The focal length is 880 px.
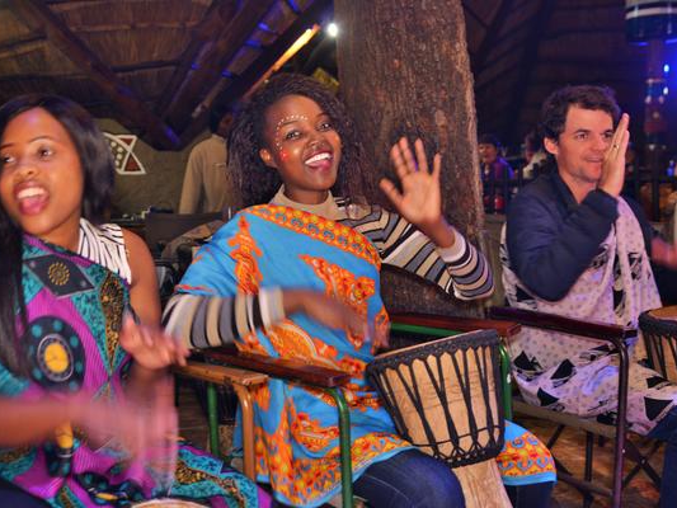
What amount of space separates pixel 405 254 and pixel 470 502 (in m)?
0.87

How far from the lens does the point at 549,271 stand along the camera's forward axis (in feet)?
9.60

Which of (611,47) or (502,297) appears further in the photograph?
(611,47)

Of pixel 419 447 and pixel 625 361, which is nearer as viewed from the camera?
pixel 419 447

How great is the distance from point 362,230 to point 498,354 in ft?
2.13

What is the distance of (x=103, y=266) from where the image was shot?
7.37 feet

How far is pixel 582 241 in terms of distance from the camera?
2852 mm

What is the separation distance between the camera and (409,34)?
3.14m

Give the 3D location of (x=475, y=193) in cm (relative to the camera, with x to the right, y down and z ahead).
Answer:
(49, -22, 316)

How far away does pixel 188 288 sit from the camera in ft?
7.94

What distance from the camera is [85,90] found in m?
13.3

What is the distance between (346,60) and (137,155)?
1209cm

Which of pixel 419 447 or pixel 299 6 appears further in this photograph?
pixel 299 6

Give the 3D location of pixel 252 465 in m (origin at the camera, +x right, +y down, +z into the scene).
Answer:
(-0.23, 0.56, 2.32)

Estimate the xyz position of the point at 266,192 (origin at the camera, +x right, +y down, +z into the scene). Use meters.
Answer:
(-0.23, -0.20, 2.81)

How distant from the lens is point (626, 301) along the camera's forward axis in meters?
3.17

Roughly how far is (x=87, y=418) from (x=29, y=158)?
0.63 m

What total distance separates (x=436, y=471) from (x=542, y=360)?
3.51 feet

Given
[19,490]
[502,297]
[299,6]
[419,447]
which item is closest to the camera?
[19,490]

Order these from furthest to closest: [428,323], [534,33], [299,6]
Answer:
[534,33] → [299,6] → [428,323]

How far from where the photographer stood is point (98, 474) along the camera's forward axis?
6.90 feet

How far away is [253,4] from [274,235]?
645 cm

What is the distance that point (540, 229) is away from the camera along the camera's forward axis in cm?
307
